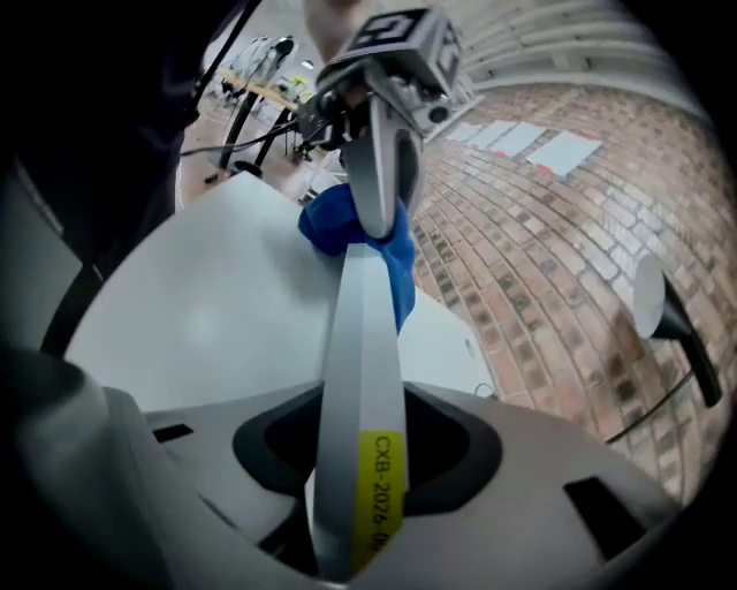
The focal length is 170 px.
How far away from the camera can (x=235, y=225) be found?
119 millimetres

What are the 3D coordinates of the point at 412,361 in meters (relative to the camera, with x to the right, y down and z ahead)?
(0.053, 0.081, 0.190)

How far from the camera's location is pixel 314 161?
269.1cm

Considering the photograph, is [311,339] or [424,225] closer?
[311,339]

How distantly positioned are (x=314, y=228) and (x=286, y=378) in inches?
5.05

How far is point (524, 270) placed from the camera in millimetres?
398

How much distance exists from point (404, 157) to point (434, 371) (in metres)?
0.247

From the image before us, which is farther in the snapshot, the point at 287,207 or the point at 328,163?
the point at 328,163

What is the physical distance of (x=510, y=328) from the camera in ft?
1.238

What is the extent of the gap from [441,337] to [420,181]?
24.1 centimetres

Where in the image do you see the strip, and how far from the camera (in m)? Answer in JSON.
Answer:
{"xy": [401, 273], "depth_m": 0.130}

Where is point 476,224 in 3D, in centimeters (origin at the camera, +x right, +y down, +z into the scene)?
(43.3, -26.9, 59.8)

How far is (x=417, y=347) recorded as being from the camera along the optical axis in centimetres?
21.2

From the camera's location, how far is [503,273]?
449 mm

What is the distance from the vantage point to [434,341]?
25.5 cm

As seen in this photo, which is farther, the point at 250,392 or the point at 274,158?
the point at 274,158

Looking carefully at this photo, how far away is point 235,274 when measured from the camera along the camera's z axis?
102 millimetres

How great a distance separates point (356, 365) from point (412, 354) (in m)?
0.131
